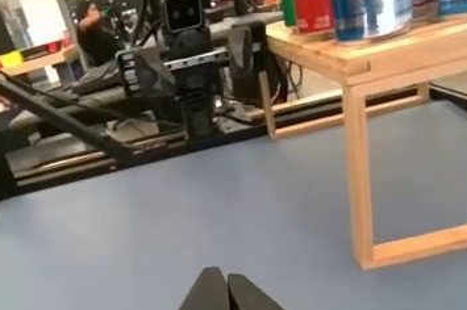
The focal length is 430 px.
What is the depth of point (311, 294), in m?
0.336
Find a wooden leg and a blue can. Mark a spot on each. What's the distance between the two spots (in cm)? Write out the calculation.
Wooden leg: at (353, 101), depth ≈ 28.3 cm
Blue can: at (372, 3), depth ≈ 29.0 cm
Offset in the image plane ≈ 7.2 cm
Depth offset = 29.0 − 28.3 = 0.7 cm
Total distance = √(offset in the image plane² + depth offset²) = √(7.2² + 0.7²) = 7.2 cm
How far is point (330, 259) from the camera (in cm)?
36.9
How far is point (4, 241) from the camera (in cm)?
57.8
